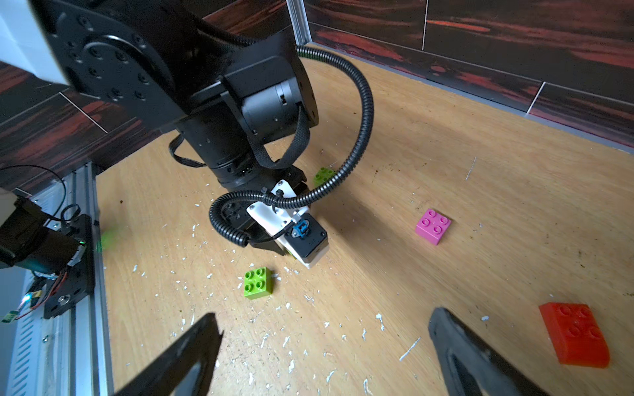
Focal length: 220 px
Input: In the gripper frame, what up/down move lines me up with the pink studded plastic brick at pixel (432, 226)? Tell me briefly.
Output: It's 7.3 centimetres down.
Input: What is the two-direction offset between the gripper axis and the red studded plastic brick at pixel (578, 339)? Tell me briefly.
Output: Move the gripper 23.3 centimetres right and 11.0 centimetres down.
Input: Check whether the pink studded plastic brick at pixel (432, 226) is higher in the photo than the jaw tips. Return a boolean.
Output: True.
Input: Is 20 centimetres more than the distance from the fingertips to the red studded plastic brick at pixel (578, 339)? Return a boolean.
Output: False
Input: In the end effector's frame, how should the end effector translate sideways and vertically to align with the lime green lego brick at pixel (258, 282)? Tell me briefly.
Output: Go 8.2 centimetres left and 14.0 centimetres down.
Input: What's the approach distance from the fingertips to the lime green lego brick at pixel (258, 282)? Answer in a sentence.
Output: The lime green lego brick at pixel (258, 282) lies ahead of the gripper tips, along the gripper axis, by 15.2 centimetres.
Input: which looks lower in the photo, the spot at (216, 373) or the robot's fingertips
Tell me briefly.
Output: The spot at (216, 373) is lower in the photo.
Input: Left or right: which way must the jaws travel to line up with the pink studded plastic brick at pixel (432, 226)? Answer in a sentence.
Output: With the gripper as reference, the pink studded plastic brick at pixel (432, 226) sits to the right.
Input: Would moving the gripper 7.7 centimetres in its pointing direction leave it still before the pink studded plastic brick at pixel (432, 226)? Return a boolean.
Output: True
